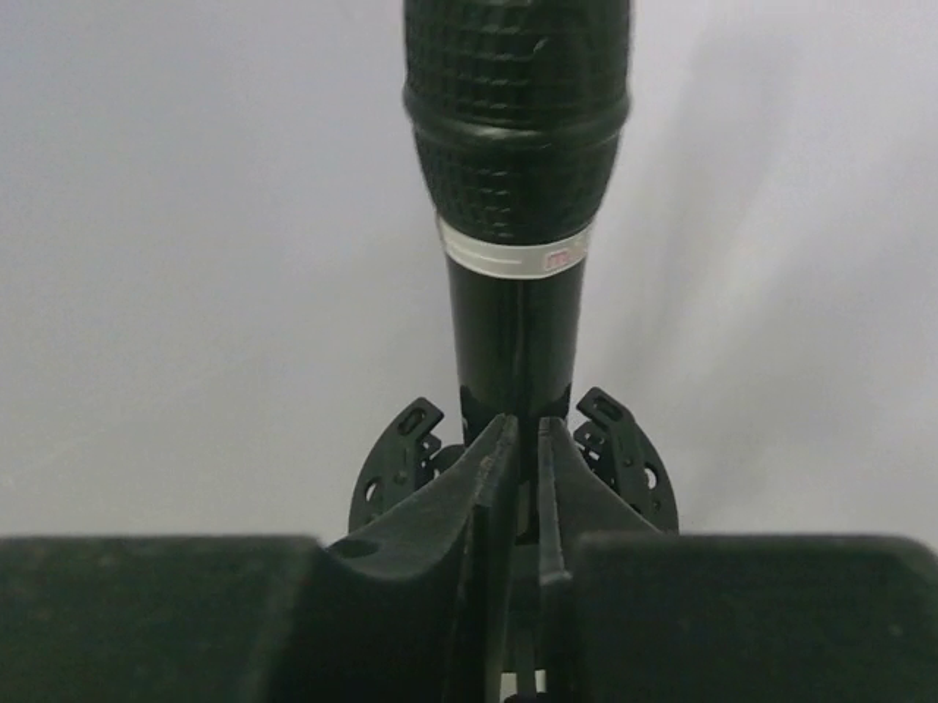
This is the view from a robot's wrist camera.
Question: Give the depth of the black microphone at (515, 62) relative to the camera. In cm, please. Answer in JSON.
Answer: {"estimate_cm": 7.8}

